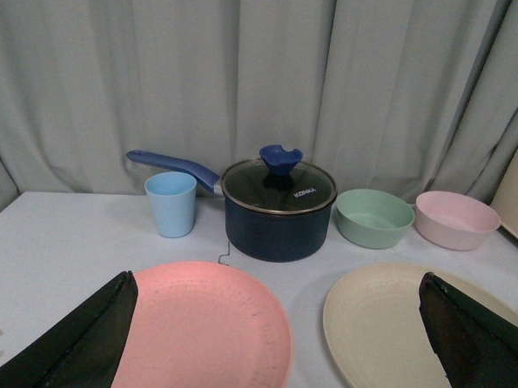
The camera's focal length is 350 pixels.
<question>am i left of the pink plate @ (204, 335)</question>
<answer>No</answer>
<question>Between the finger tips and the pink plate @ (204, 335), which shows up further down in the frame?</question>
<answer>The pink plate @ (204, 335)</answer>
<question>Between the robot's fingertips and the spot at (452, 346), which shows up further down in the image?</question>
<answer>The spot at (452, 346)</answer>
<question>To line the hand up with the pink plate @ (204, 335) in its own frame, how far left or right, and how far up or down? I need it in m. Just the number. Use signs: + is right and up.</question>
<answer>[-0.05, -0.25]</answer>
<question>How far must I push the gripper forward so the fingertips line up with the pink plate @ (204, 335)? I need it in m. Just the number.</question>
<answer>0.18</answer>
